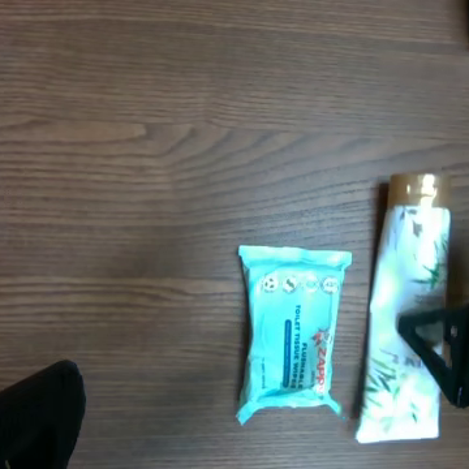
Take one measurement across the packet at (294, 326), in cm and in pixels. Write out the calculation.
Physical span ≈ 11.8 cm
Edge pixels: (293, 407), (295, 248)
Span in pixels = √((295 - 293)² + (407 - 248)²) = 159 px
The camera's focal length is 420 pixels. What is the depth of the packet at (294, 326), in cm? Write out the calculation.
Distance = focal length × physical span / span in pixels = 420 × 11.8 / 159 = 31.2 cm
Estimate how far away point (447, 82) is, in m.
0.380
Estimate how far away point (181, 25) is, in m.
0.350
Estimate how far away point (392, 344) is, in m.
0.317
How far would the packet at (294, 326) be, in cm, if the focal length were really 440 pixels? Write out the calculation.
Distance = focal length × physical span / span in pixels = 440 × 11.8 / 159 = 32.7 cm
